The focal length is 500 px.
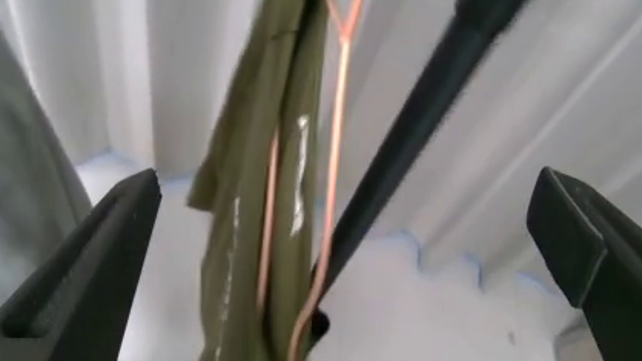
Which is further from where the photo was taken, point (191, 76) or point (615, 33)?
point (191, 76)

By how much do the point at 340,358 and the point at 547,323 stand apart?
25.96 inches

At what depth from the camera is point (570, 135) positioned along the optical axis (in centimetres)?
104.4

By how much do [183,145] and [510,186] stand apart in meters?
0.80

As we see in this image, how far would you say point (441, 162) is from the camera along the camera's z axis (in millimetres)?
1193

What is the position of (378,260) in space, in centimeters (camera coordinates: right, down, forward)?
(16.8, 23.2, 144.5)

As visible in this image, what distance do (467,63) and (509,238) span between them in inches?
49.03

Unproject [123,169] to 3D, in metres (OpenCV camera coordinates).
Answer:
(-0.533, -0.029, 1.340)

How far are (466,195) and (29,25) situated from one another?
1.03 meters

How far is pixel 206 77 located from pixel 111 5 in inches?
9.16

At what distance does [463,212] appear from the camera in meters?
1.28

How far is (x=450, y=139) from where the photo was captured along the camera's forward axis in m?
1.12

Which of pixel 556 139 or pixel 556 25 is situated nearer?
pixel 556 25

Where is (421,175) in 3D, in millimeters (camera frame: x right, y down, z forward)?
(250, -11, 1241)

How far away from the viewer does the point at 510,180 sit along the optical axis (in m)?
1.15

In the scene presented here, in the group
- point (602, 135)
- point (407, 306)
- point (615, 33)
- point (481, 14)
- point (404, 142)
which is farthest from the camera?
point (407, 306)

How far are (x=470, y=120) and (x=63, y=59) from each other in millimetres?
882

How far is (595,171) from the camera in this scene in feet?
3.66

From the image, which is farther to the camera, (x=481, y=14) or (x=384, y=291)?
(x=384, y=291)

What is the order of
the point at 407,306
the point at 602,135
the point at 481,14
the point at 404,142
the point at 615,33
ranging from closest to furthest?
the point at 481,14 < the point at 404,142 < the point at 615,33 < the point at 602,135 < the point at 407,306

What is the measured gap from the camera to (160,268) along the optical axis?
4.017 feet

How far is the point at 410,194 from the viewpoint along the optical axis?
1.32 metres

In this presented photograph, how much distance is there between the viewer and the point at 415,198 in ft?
4.38
